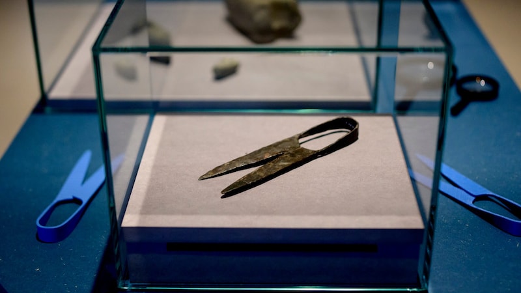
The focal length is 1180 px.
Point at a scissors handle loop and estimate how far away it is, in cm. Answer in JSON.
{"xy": [332, 126], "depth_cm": 77.8}
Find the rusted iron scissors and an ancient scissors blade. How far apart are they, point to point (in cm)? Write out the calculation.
Rusted iron scissors: pixel (282, 155), depth ≈ 74.2 cm
Ancient scissors blade: pixel (253, 157), depth ≈ 74.1 cm
Difference across the image ≈ 1.8 cm
Depth difference = 74.2 − 74.1 = 0.1 cm
Total distance = √(difference across the image² + depth difference²) = √(1.8² + 0.1²) = 1.8 cm
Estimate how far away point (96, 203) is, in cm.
80.6
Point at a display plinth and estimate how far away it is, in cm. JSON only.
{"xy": [270, 211], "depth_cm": 69.8}
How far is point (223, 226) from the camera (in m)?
0.687
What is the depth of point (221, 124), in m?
0.793
